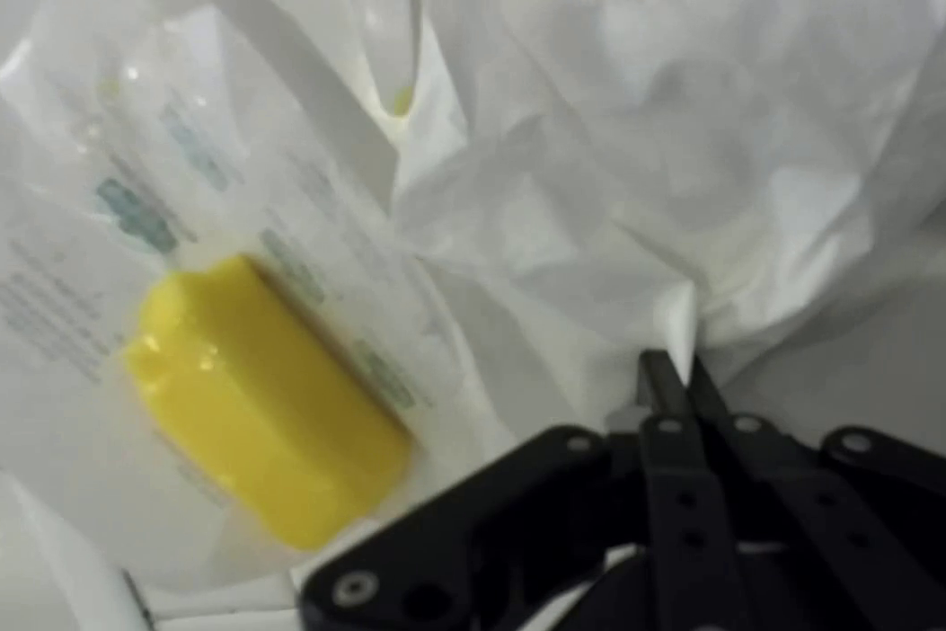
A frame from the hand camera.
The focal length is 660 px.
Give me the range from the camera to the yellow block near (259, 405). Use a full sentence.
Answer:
The z-distance from the camera to the yellow block near (259, 405) is 15.7 centimetres.
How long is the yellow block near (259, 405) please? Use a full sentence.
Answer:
The object referred to as the yellow block near (259, 405) is roughly 7.4 centimetres long.
